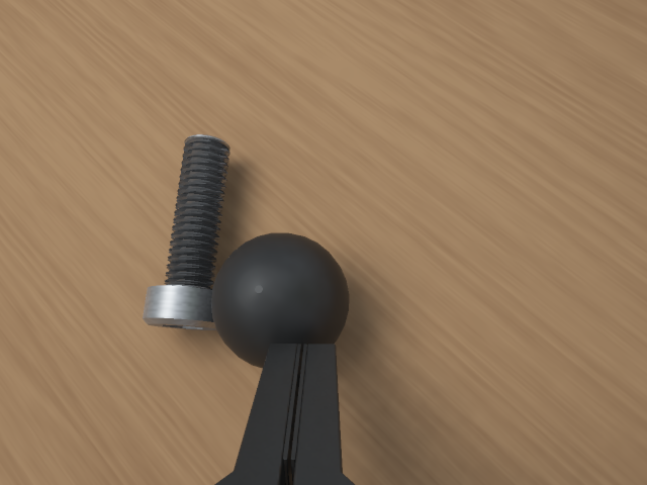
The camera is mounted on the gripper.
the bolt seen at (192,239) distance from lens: 15.3cm
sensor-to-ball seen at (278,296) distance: 12.1cm
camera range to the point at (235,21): 19.6cm
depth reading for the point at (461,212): 15.7cm
